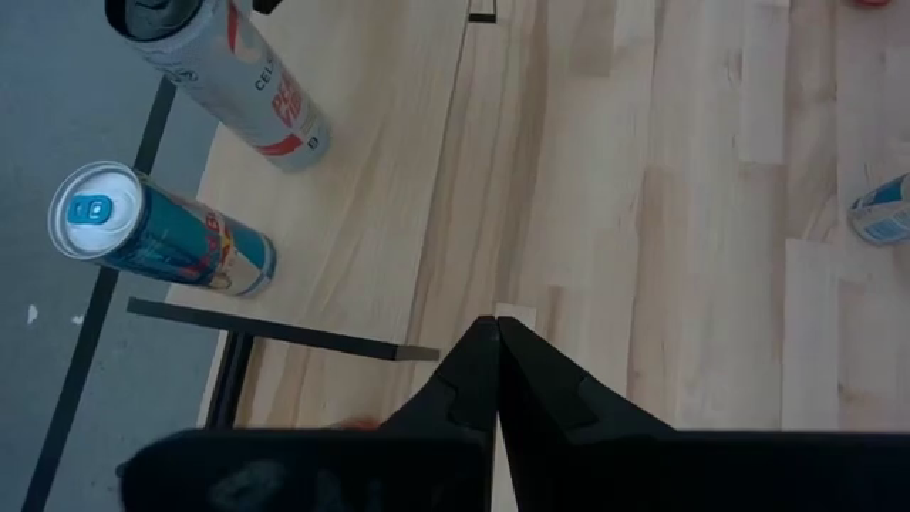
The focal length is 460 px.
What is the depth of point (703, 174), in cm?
47.6
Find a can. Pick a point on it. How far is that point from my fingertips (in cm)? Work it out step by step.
Where the fingertips would meet: pixel (500, 340), depth ≈ 11.0 cm
Can: pixel (124, 226), depth ≈ 22.3 cm
Forward = object depth - fingertip depth = 22.3 - 11.0 = 11.3 cm
Right of the fingertips ≈ -17.4 cm
Down from the fingertips ≈ -3.5 cm
Distance = √(forward² + right² + down²) = √(11.3² + (-17.4)² + (-3.5)²) = 21.0 cm
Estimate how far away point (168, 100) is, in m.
1.614
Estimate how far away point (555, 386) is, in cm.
7.0
